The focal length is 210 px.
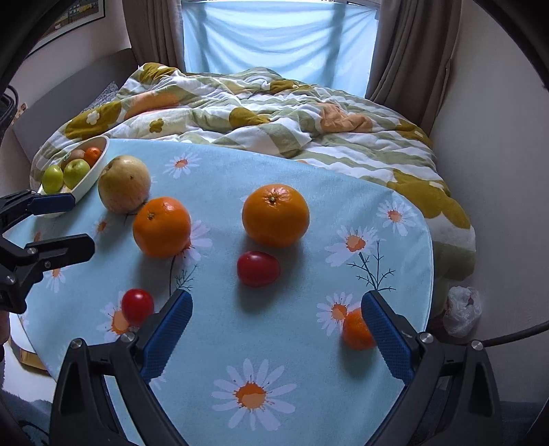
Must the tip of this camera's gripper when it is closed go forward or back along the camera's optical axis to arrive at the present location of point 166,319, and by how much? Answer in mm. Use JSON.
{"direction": "back", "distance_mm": 48}

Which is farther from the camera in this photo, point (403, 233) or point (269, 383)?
point (403, 233)

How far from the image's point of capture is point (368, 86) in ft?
3.117

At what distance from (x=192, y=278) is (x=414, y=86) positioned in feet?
4.477

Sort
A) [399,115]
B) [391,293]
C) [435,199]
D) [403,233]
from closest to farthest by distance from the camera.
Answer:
[391,293], [403,233], [435,199], [399,115]

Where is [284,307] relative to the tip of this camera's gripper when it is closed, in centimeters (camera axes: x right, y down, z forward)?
(0.7, 2.4, 3.8)

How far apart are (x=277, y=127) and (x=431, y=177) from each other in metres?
0.470

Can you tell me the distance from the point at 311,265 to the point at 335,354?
0.082 metres

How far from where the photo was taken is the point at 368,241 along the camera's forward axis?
0.205 m

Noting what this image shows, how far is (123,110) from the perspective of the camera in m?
0.633

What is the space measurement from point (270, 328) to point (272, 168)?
0.189 metres

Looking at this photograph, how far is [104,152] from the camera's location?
0.234 metres

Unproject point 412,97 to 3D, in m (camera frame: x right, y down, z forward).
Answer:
(0.794, -0.794, 0.827)

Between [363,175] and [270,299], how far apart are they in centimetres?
41.3

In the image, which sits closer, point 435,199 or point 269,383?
point 269,383

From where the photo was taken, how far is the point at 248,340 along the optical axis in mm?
151

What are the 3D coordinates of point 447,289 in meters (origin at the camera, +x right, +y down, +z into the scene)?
(0.441, 0.141, 0.390)

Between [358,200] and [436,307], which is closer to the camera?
[358,200]

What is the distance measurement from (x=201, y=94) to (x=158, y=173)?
0.738 metres

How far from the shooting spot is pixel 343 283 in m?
0.180

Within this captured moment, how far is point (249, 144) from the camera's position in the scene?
490 mm

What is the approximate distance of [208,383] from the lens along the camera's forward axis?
12.9 centimetres

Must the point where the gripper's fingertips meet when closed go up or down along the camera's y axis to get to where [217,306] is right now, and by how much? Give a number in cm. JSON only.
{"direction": "down", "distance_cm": 2.4}

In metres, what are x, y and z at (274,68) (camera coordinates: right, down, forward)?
(-0.004, -1.105, 1.082)

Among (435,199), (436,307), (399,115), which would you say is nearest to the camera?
(435,199)

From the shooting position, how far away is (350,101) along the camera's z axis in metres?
0.837

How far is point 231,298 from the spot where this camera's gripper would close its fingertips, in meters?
0.058
